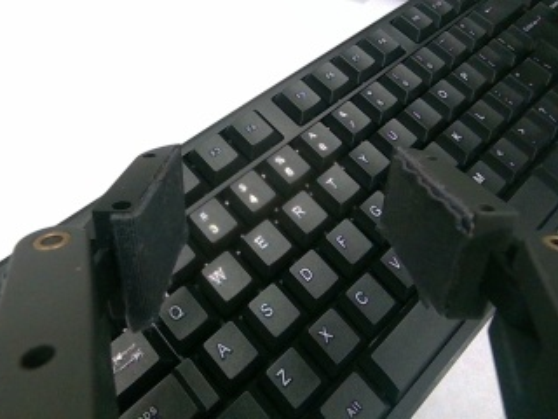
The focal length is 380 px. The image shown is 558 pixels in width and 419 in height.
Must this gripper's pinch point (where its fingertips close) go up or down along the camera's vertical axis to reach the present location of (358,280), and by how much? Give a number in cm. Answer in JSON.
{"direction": "down", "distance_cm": 3.0}

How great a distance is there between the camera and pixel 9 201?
14.9 centimetres

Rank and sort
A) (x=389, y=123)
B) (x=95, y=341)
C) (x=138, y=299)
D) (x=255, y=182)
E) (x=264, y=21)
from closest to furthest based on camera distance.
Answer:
(x=95, y=341) → (x=138, y=299) → (x=255, y=182) → (x=389, y=123) → (x=264, y=21)

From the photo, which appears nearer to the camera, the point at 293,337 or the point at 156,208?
the point at 156,208

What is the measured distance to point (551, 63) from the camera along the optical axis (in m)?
0.198

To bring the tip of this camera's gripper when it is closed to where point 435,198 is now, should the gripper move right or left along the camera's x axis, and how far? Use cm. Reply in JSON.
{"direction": "right", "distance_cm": 3.2}

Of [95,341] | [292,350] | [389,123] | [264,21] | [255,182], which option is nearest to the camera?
[95,341]

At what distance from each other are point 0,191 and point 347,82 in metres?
0.157

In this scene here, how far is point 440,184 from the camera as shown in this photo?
77mm

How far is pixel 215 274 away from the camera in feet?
0.419

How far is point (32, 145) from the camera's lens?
162 millimetres

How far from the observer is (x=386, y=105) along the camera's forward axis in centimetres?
17.0

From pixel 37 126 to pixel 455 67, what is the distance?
20.3cm

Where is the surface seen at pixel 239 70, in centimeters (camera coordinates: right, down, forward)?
(-2.1, -7.3, 19.8)

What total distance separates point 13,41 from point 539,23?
0.280 meters

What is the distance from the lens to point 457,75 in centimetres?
18.5

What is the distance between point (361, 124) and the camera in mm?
164

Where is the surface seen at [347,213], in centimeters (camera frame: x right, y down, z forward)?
(2.7, 0.2, 15.0)

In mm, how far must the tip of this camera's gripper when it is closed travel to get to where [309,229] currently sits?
36

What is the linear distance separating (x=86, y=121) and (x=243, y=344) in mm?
126

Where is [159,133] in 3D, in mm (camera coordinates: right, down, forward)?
(-56, -35, 174)

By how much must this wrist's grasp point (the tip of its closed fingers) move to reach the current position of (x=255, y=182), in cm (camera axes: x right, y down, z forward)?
(-0.8, -0.6, 3.7)

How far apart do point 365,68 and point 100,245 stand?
0.146 meters

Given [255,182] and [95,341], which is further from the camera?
[255,182]

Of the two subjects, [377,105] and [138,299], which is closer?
[138,299]

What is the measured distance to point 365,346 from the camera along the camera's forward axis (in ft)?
0.430

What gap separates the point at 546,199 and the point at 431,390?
3.74 inches
